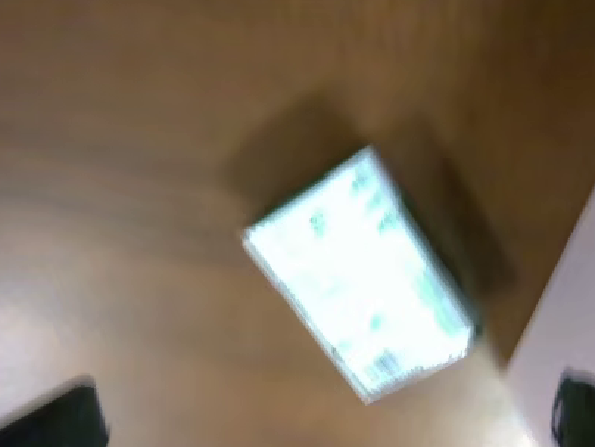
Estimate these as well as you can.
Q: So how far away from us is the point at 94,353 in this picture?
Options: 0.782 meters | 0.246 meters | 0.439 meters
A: 0.246 meters
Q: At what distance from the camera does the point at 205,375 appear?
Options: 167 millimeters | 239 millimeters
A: 239 millimeters
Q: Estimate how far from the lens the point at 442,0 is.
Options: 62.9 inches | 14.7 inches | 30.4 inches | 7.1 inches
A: 7.1 inches
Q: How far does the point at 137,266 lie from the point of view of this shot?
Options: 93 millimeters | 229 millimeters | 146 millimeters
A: 229 millimeters
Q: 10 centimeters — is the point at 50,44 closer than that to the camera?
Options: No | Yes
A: No
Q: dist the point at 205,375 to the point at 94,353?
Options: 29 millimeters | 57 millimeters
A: 57 millimeters
